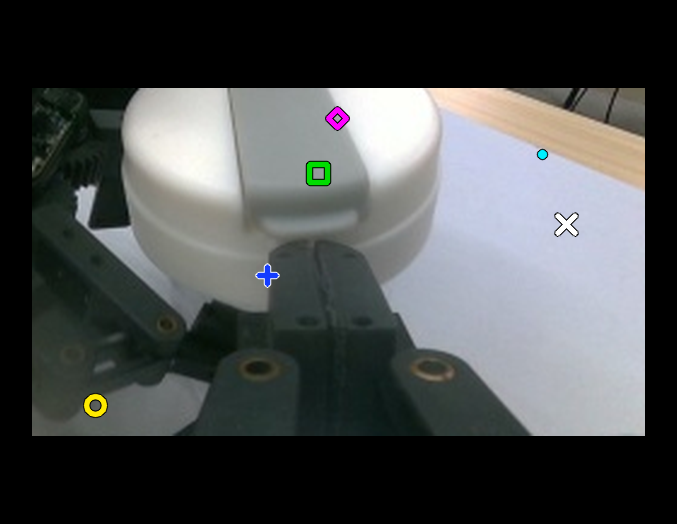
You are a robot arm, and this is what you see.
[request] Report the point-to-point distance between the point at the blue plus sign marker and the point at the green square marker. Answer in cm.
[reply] Straight line: 2.0 centimetres.
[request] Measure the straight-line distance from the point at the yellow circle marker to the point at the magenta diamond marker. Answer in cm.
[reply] Best guess: 14.7 centimetres.
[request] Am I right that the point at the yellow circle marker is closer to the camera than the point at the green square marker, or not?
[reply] No.
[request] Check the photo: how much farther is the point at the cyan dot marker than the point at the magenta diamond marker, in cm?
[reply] Approximately 22.7 centimetres.
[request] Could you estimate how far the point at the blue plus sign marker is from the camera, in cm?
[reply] It's about 9.5 centimetres away.
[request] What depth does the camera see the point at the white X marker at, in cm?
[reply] It's 28.6 centimetres away.
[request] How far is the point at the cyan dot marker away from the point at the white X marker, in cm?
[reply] approx 6.6 centimetres
